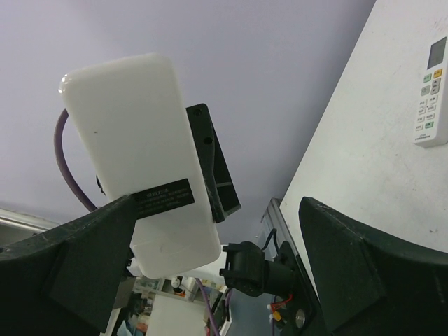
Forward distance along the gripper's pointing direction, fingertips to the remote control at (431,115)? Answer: 7.1 in or so.
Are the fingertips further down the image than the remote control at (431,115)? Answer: Yes.
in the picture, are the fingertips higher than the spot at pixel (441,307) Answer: Yes.
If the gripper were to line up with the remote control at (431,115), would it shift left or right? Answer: Should be right.
